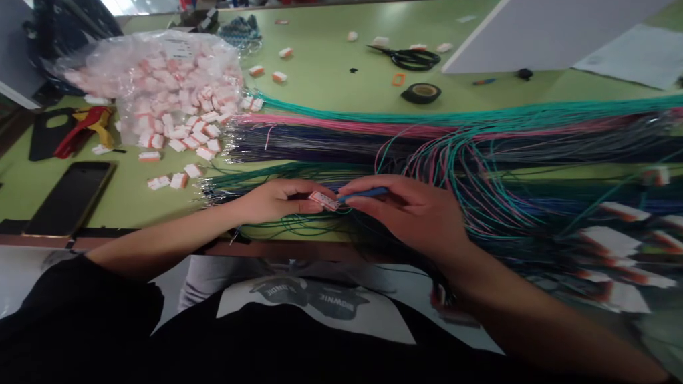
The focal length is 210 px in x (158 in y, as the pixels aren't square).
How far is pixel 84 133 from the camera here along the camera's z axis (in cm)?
25.2

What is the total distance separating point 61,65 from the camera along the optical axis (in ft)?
0.69

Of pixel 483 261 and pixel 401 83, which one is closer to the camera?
pixel 483 261

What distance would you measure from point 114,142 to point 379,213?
460mm

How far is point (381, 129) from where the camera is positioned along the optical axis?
0.42 m

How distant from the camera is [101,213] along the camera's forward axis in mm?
221

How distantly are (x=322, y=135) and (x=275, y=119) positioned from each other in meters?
0.10

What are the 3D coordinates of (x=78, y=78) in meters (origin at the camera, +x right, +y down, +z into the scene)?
(-0.460, -0.275, 0.232)

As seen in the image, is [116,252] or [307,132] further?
[307,132]

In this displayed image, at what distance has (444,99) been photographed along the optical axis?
0.49 metres

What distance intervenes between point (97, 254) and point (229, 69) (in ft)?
1.63

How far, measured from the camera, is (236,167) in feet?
1.01

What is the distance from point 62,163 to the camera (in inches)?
8.63

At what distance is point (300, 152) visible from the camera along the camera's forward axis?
1.159 feet

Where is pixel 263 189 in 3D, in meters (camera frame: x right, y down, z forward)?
(-0.083, -0.003, 0.222)

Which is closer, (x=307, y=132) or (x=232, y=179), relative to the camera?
(x=232, y=179)

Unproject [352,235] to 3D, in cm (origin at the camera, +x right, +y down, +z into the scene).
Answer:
(1.1, 7.5, 30.5)

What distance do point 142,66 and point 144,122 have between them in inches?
5.96

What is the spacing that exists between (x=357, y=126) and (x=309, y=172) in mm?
150

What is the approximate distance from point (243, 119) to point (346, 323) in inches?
15.35

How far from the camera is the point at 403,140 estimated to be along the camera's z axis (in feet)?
1.25

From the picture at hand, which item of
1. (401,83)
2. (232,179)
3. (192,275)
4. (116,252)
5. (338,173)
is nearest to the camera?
(116,252)

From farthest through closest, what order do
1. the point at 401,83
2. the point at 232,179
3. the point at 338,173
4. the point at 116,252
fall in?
the point at 401,83 → the point at 338,173 → the point at 232,179 → the point at 116,252
